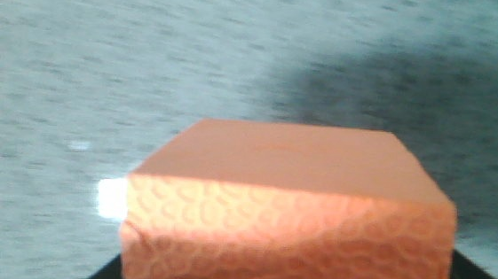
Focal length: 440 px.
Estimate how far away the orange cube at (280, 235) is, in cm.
8.0
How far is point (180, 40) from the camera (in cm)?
18.5
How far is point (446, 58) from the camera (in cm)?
16.9
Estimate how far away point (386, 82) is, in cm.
17.3
